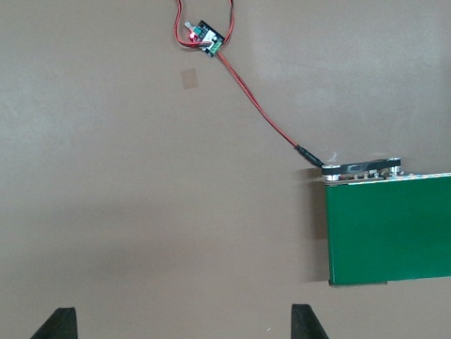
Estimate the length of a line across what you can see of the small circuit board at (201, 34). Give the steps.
Real span ≈ 6.3 cm
Endpoints: (187, 23), (218, 48)
Span in the image = √((218 - 187)² + (48 - 23)²) = 40 px
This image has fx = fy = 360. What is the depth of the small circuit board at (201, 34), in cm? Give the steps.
Distance = focal length · real span / span in the image = 360 · 6.3 / 40 = 56.7 cm
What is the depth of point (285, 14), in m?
0.554
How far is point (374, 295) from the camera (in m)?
0.601
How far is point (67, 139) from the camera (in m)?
0.596
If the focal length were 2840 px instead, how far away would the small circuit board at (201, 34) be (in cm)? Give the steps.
Distance = focal length · real span / span in the image = 2840 · 6.3 / 40 = 447.3 cm
